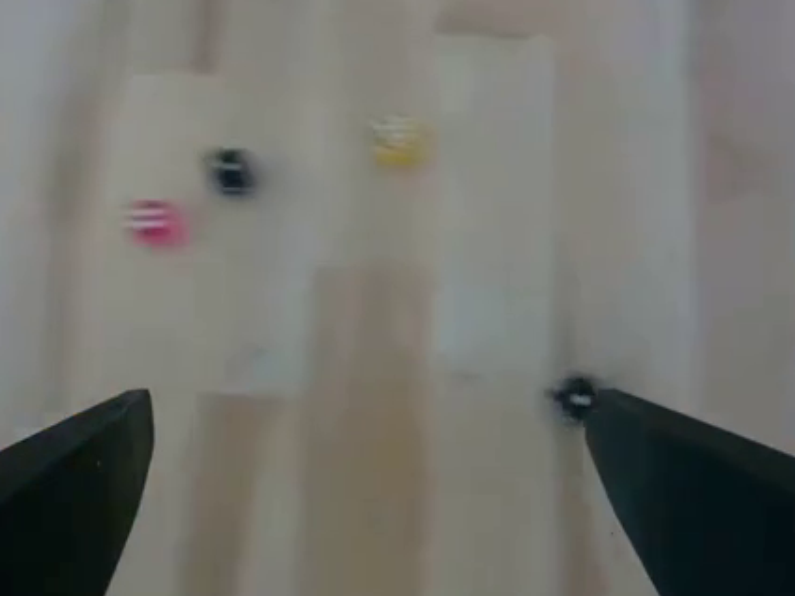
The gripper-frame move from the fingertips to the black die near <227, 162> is 4 cm to the left, 3 cm up and 14 cm forward.
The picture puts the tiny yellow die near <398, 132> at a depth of 23 cm.
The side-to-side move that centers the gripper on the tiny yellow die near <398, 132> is 2 cm to the right.
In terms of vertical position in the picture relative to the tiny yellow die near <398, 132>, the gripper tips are further down.
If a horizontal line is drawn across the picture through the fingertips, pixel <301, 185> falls above it.
